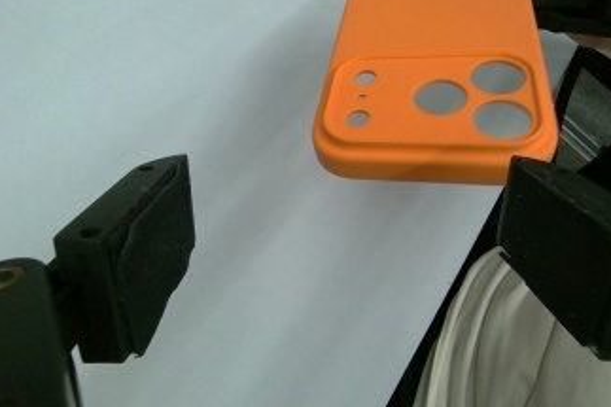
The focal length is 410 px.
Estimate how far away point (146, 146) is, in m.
0.231
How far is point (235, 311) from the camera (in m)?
0.216
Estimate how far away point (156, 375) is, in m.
0.197
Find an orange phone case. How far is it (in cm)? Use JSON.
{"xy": [437, 31], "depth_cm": 15.3}
